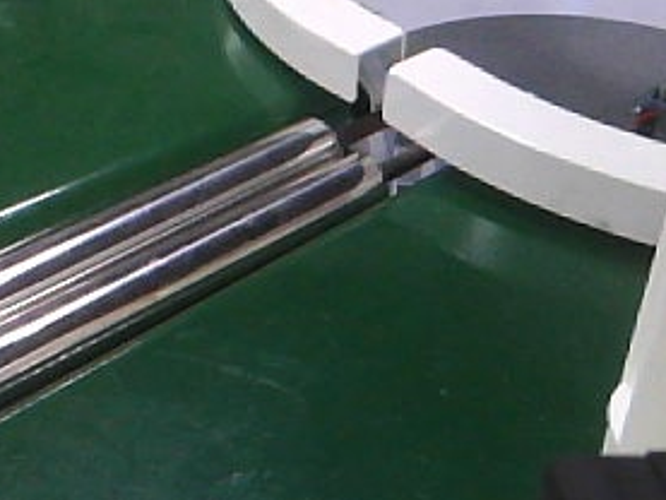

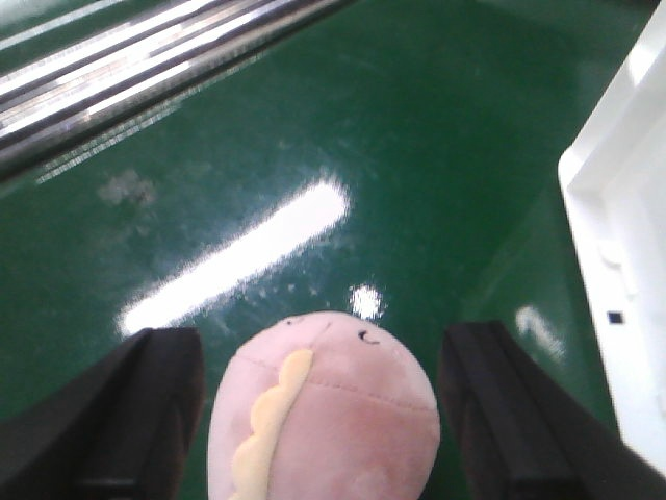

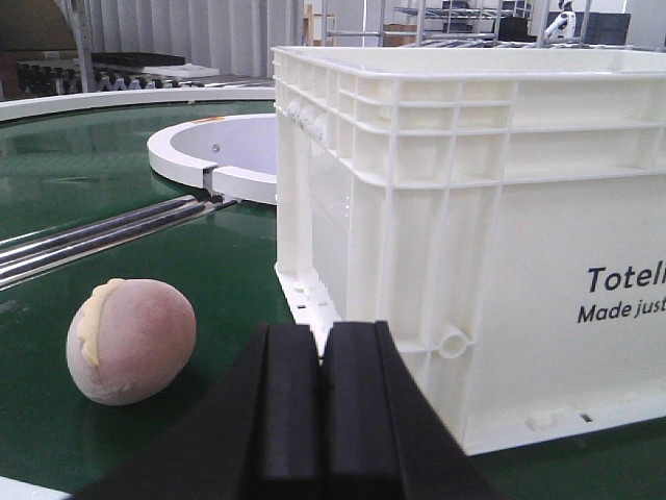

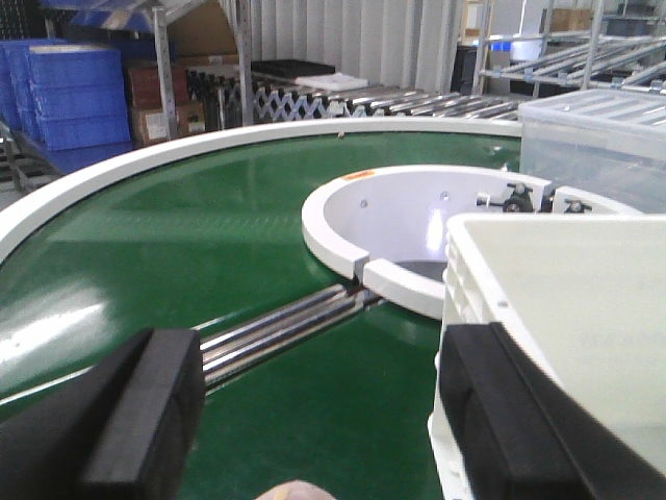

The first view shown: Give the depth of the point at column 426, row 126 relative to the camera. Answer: 60.4 cm
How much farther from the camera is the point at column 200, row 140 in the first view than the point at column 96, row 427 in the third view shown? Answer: 29.7 cm
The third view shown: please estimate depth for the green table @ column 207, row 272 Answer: 53.2 cm
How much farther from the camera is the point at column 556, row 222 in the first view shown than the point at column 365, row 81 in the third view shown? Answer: 34.6 cm
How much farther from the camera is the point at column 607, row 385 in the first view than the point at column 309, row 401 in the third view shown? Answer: 41.7 cm
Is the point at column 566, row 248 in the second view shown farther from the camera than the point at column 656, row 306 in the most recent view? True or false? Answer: False
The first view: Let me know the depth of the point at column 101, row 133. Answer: 62.7 cm
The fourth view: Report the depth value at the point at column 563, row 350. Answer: 47.5 cm
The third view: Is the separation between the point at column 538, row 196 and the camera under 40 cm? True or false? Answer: True
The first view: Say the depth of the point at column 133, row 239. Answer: 56.6 cm
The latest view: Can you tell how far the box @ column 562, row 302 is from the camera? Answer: 45.8 cm
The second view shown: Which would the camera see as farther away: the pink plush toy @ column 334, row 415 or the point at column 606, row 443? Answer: The pink plush toy @ column 334, row 415
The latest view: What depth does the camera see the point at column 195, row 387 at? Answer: 11.3 cm
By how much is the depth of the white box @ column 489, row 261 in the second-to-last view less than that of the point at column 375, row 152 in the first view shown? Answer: 36.9 cm
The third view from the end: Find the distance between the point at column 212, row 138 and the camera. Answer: 31.7 cm
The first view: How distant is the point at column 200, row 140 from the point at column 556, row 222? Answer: 18.8 cm
